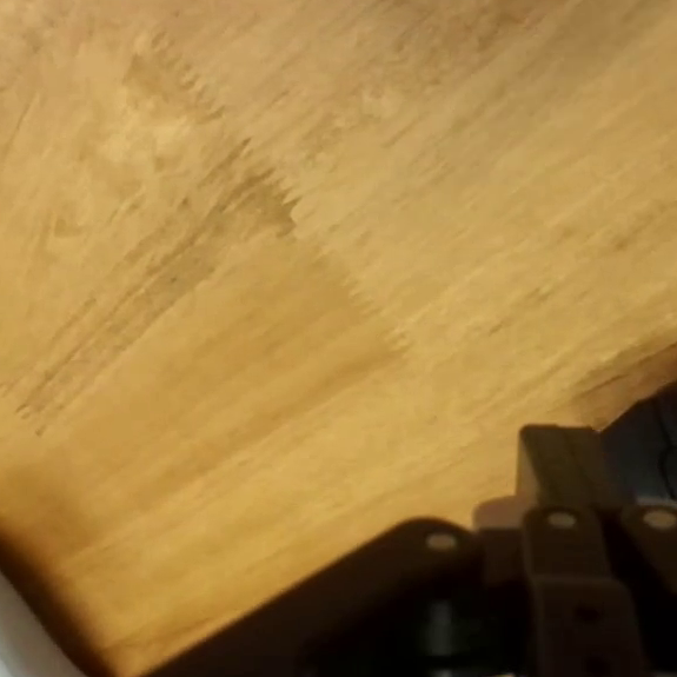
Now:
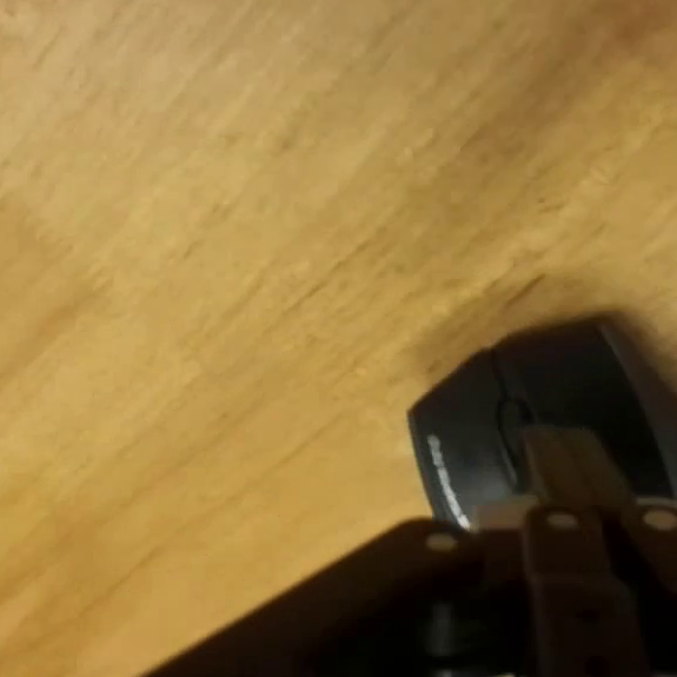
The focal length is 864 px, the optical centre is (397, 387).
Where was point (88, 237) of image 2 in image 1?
[399, 302]
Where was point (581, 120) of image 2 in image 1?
out of view
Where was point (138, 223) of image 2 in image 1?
[452, 296]
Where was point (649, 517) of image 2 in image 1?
on the gripper
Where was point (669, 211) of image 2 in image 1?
out of view
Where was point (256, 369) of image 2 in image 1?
hidden
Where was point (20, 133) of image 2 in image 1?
[355, 203]
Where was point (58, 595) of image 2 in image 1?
hidden
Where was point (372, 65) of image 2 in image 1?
out of view
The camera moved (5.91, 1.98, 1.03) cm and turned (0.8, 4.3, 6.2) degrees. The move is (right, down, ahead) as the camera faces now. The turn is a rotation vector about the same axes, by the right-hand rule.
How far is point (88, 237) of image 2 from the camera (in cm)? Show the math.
Match in image 1: (399, 302)
Lens distortion: small
Corrected for the turn = (399, 302) rotated by (-0.8, -4.3, -6.2) degrees = (326, 318)
Disparity in x = 326 - 88 = 238 px
Pixels from centre = 326 - 397 = -71 px
Depth = (focal length · move right - pixels from centre · move ahead) / disparity = (864 · 5.91 - (-71) · 1.03) / 238 = (5106.24 - (-73.13)) / 238 = 5179.37 / 238 = 21.8 cm
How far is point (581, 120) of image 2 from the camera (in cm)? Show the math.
Match in image 1: out of view, so can't triangulate
Estimated depth ≈ 18.2 cm
